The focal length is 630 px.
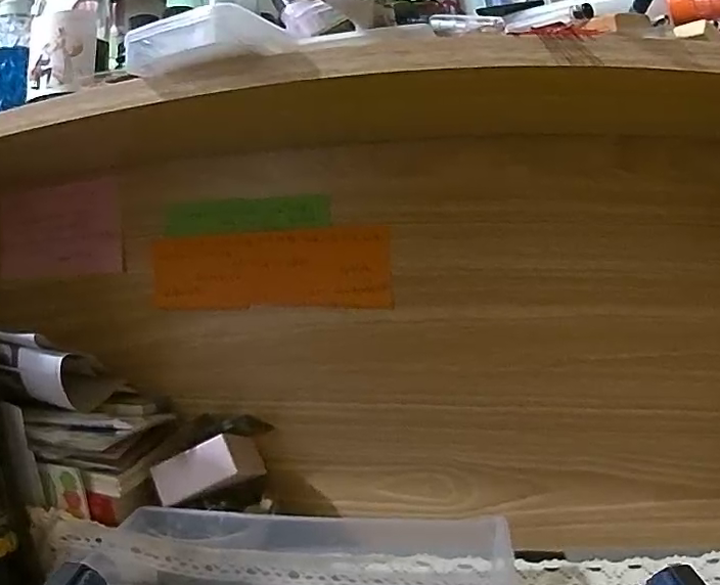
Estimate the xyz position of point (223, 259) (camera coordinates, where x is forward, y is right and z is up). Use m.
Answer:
(0.522, -0.114, 0.029)

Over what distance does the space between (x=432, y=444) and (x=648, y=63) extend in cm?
35.0

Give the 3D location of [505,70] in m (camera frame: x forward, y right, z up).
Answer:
(0.265, 0.063, 0.101)

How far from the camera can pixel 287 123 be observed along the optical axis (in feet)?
1.270

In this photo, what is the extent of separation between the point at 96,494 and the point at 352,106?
13.44 inches

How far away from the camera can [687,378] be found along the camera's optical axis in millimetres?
455

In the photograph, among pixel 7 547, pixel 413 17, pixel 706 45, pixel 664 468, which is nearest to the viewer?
pixel 706 45

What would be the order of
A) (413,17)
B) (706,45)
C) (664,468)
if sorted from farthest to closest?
1. (664,468)
2. (413,17)
3. (706,45)

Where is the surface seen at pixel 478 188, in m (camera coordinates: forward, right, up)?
(0.477, 0.090, 0.081)

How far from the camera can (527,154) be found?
1.528 ft

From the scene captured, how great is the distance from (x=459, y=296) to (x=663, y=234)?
6.66 inches

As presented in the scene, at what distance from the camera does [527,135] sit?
0.463 metres

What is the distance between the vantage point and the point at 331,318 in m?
0.509

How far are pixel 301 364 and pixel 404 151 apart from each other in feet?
0.628

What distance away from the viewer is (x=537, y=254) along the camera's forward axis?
472mm

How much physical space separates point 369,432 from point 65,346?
0.303 metres

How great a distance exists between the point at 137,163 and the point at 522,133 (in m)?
0.312

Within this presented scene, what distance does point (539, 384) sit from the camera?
48.1cm

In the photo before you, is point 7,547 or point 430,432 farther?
point 430,432

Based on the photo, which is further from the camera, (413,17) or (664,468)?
(664,468)

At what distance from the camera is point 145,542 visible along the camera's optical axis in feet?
1.346

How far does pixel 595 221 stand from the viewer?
1.511 ft

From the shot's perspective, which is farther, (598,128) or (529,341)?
(529,341)
